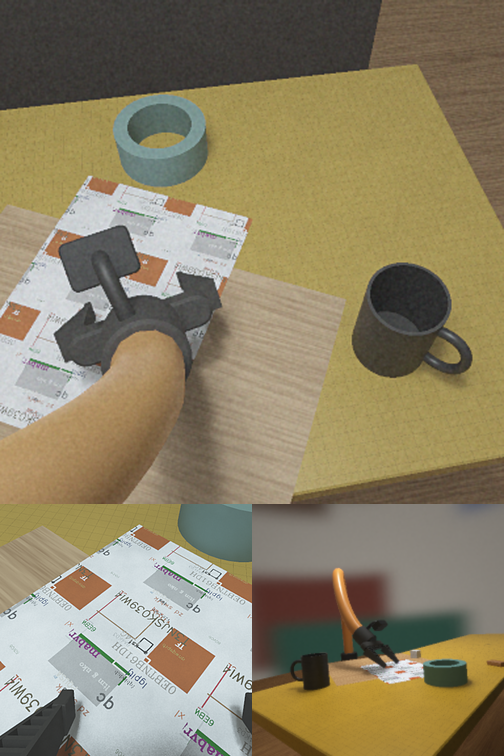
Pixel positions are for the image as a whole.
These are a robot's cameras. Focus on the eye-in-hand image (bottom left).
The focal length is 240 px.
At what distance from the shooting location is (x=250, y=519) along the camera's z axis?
0.187 m

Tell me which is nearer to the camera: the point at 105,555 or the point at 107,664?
the point at 107,664

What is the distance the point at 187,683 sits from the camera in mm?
153

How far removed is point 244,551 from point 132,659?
0.476 ft

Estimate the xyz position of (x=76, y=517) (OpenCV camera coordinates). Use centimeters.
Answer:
(-5.3, -12.0, 25.7)

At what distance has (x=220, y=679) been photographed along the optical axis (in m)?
0.155

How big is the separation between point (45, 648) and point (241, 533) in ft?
0.598

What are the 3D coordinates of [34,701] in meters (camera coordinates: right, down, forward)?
(-0.055, 0.043, 0.147)

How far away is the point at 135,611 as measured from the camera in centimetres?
18.6

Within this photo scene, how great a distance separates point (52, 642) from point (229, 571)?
164mm

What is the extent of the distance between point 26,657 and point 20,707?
0.111 feet

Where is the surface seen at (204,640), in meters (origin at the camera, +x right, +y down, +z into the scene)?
(0.058, 0.007, 0.172)

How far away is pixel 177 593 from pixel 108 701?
0.341 feet

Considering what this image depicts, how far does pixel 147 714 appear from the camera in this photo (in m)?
0.142

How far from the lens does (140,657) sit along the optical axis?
164mm

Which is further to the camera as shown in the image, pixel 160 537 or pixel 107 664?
pixel 160 537

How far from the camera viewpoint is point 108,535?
0.790 feet

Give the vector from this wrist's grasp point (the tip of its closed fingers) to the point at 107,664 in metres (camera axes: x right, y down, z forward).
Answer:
(-0.030, -0.017, 0.035)

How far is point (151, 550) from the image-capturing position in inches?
8.97

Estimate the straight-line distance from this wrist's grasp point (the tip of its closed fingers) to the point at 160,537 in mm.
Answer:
176

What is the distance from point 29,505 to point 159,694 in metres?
0.249

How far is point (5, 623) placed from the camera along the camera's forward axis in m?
0.178
